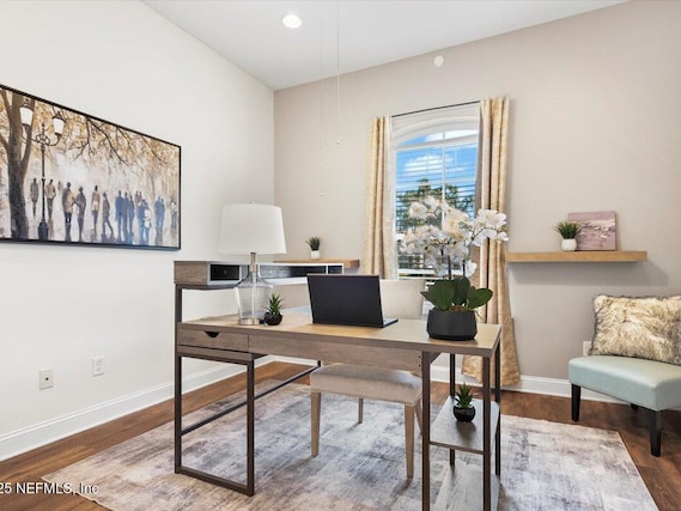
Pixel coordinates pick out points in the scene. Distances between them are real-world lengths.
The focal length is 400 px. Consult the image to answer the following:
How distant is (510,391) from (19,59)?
413cm

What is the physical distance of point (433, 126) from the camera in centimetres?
379

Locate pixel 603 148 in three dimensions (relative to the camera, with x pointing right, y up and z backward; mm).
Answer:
(2068, 836, -3089)

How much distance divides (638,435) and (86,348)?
360cm

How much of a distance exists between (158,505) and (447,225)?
1.72 m

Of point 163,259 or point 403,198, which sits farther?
point 403,198

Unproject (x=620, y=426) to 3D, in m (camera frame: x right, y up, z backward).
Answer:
(1.85, -1.13, -2.60)

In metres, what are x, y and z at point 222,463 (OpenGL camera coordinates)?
(-0.63, -1.10, -2.13)

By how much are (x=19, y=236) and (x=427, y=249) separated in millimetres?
2291

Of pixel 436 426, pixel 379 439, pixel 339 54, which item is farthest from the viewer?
pixel 339 54

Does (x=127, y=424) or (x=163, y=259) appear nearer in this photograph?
(x=127, y=424)

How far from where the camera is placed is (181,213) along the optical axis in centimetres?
343

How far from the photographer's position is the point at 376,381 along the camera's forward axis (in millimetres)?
2041

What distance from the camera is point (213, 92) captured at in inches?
149

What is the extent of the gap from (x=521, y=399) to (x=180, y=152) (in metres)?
3.45

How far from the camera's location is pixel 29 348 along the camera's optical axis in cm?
239

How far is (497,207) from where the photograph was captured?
3.34 m

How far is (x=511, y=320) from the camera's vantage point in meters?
3.35

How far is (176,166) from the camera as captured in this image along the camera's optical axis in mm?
3345

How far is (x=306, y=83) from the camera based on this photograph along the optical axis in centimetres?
442

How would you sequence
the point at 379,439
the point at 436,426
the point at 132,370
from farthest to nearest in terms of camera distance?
the point at 132,370 > the point at 379,439 > the point at 436,426

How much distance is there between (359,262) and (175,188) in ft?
5.99

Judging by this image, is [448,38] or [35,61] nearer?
[35,61]
